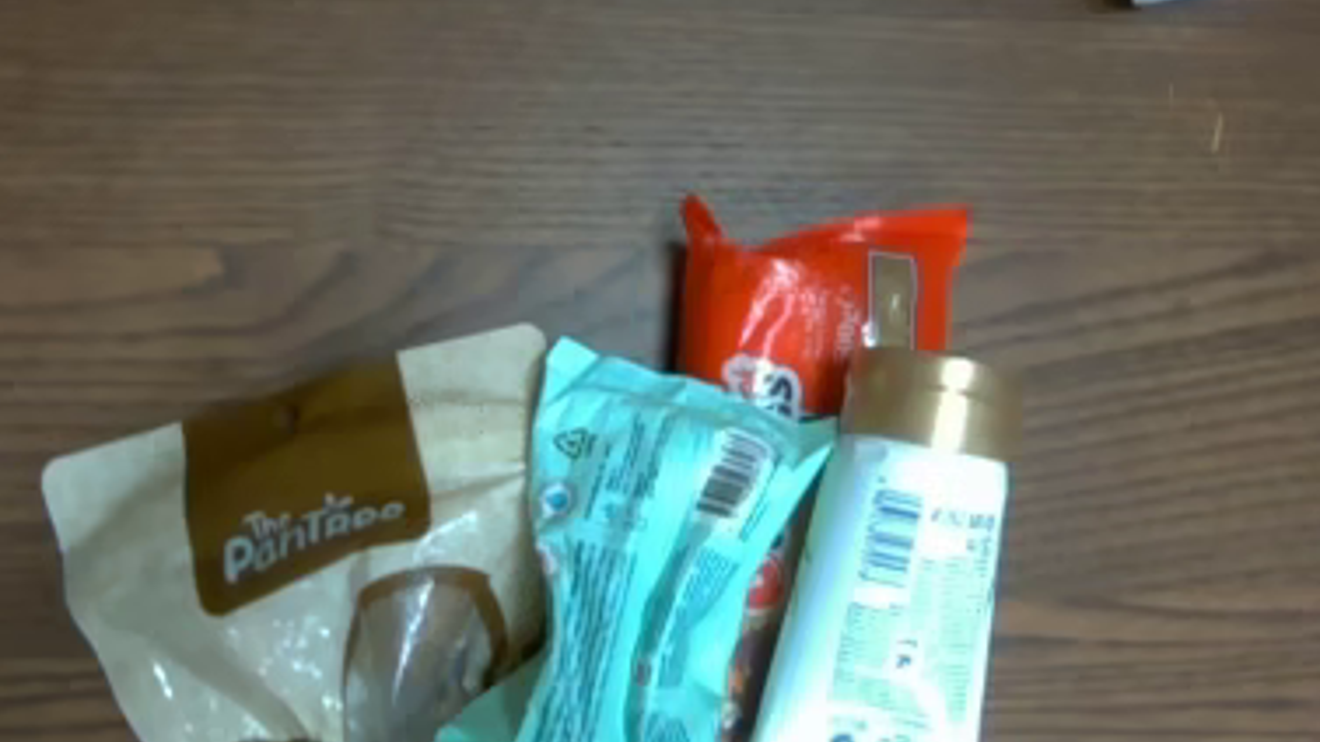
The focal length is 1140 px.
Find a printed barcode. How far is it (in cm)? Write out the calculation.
Position in the image: (744, 460)
Edges: (720, 516), (751, 435)
Apparent span = sqrt((751 - 720)^2 + (516 - 435)^2) = 87 px
Physical span ≈ 2.4 cm
Distance = focal length * physical span / apparent span = 1140 * 2.4 / 87 = 31.4 cm
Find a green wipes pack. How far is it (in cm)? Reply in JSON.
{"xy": [674, 474], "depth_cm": 31.2}
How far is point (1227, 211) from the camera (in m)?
0.406
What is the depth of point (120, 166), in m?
0.349
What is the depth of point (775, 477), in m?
0.315
